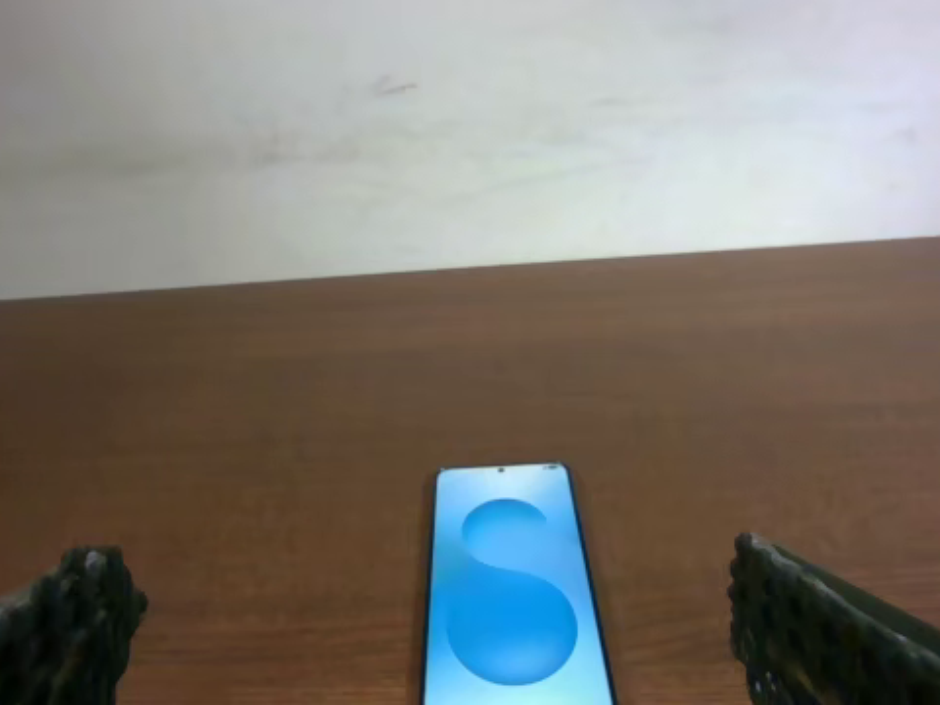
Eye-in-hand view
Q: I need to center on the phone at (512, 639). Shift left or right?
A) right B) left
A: A) right
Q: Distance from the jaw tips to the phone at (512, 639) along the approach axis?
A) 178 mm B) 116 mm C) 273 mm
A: B) 116 mm
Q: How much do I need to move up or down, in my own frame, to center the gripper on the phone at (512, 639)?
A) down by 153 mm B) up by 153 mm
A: A) down by 153 mm
